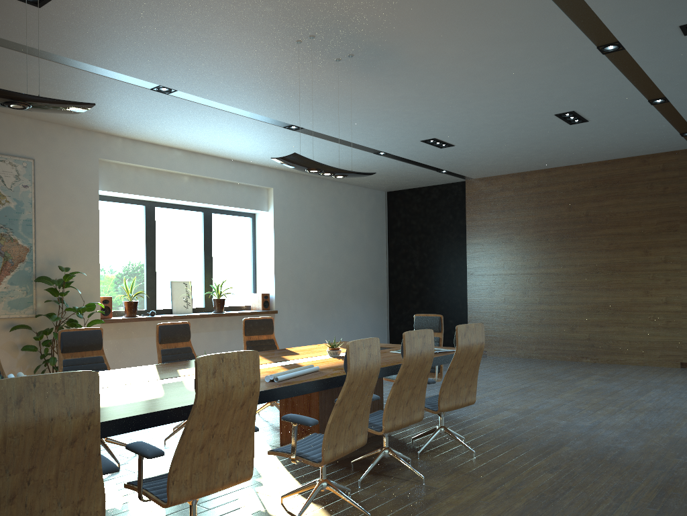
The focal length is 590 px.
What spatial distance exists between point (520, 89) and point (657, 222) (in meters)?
5.00

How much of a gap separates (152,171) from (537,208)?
720 cm

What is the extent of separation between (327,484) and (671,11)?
4720 millimetres

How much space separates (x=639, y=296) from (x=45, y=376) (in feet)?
34.3

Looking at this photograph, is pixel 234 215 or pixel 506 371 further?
pixel 234 215

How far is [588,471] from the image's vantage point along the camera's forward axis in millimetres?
4565

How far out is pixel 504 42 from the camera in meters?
5.57

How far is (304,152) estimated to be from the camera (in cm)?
988

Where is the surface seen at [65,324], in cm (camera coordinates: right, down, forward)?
(-377, 52, 806)

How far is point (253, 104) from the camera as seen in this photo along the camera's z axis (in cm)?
730

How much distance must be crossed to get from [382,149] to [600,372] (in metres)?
5.11

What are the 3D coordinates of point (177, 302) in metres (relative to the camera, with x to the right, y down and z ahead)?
(-2.81, 0.28, 10.04)

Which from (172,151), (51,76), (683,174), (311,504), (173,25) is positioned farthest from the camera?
(683,174)

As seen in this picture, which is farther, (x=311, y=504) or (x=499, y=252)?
(x=499, y=252)

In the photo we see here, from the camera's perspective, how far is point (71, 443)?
2.36 m

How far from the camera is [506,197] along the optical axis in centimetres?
1208

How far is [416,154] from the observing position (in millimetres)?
10197

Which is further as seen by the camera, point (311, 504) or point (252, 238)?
point (252, 238)

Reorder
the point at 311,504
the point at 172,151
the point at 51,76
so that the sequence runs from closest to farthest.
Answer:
the point at 311,504 < the point at 51,76 < the point at 172,151

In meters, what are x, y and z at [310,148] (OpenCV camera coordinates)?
(-0.53, -2.21, 9.64)

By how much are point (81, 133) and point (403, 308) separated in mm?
7903

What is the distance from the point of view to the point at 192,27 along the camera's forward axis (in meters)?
5.16

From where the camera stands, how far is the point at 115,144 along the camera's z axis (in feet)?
28.5
